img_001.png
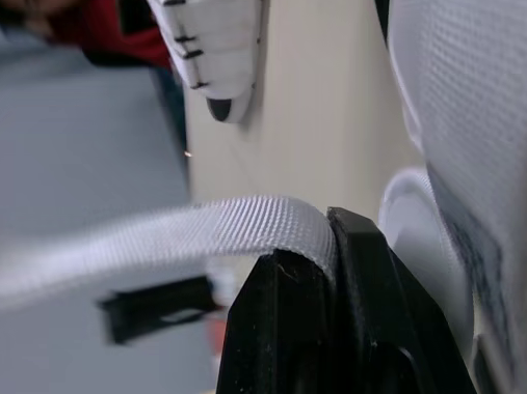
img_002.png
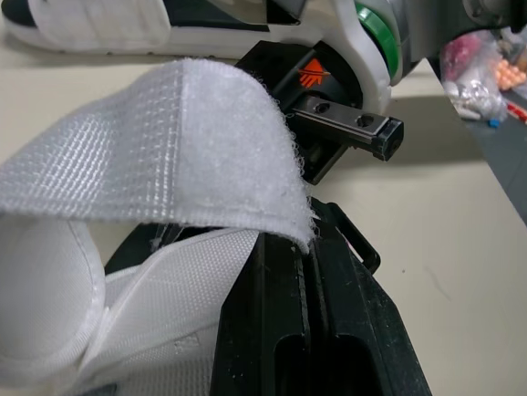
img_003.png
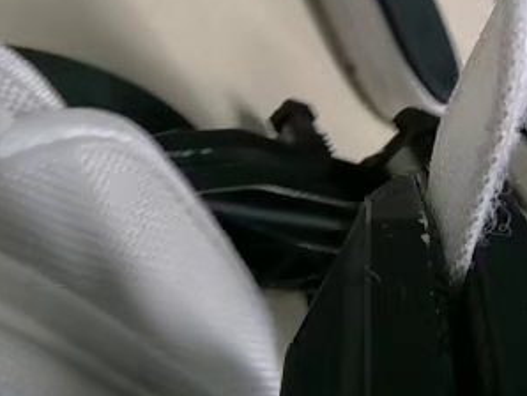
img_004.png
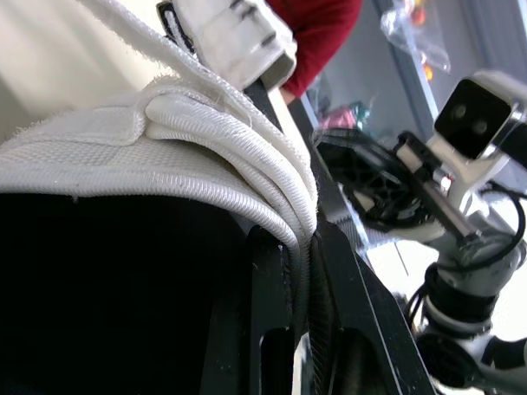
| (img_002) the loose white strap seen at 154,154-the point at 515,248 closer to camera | The loose white strap seen at 154,154. |
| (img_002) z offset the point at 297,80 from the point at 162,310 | 3.8 cm. |
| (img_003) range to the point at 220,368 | 11.4 cm. |
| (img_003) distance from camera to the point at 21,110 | 10.8 cm. |
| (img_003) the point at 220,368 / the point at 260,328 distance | 1.7 cm. |
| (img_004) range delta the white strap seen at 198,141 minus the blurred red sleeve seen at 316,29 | -79.1 cm. |
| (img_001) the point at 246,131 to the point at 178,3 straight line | 16.8 cm. |
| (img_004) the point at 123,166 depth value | 7.0 cm. |
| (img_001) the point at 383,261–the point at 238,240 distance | 2.5 cm. |
